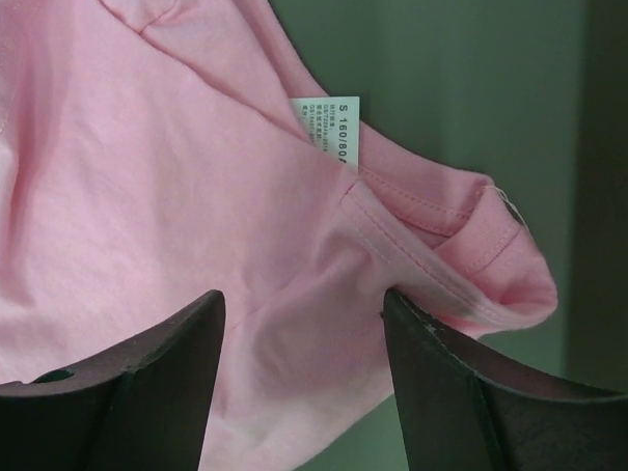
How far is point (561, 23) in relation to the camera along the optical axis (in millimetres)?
139

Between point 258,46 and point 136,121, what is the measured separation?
0.059 m

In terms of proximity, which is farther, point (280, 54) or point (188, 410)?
point (280, 54)

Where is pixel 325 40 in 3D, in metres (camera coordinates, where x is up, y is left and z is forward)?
(0.074, -0.004, 0.155)

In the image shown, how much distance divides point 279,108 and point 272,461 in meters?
0.144

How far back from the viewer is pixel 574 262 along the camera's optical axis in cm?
14.7

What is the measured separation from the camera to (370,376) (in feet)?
0.509

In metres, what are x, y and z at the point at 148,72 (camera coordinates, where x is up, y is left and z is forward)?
(0.065, 0.066, 0.162)

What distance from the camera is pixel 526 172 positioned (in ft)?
0.479

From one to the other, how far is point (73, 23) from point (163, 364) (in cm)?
15.6

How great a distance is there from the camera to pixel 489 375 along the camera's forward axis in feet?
0.246

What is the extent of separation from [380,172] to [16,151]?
14.9cm

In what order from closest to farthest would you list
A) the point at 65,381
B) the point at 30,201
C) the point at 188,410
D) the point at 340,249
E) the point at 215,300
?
the point at 65,381 → the point at 188,410 → the point at 215,300 → the point at 340,249 → the point at 30,201

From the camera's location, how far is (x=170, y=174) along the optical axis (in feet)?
0.546

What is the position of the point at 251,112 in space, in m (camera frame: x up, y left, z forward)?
(0.047, 0.024, 0.156)

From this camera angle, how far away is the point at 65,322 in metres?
0.183

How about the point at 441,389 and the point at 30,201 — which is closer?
the point at 441,389

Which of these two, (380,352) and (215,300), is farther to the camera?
(380,352)

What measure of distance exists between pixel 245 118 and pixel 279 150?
0.060 feet

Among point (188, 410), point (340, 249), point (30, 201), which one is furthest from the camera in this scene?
point (30, 201)

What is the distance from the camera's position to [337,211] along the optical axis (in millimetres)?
151

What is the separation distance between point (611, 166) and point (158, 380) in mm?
157

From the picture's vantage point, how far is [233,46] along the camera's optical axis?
15.5 centimetres
